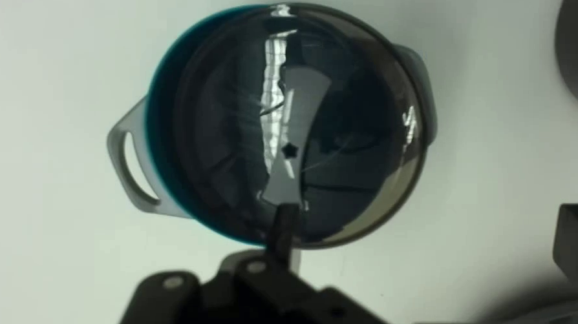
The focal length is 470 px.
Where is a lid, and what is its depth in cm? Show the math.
Position in the image: (299, 124)
Endpoints: (172, 125), (425, 125)
Size in pixels = 425 - 172 = 253 px
Real size ~ 11.1 cm
Depth = focal length * real size / size in pixels = 470 * 11.1 / 253 = 20.6 cm
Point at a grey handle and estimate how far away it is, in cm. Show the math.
Position in the image: (164, 206)
Endpoints: (123, 117), (160, 213)
Size in pixels = sqrt((160 - 123)**2 + (213 - 117)**2) = 103 px
Real size ~ 4.9 cm
Depth = focal length * real size / size in pixels = 470 * 4.9 / 103 = 22.4 cm
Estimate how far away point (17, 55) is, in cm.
28.6
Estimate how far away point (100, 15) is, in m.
0.276
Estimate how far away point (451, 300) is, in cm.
33.3
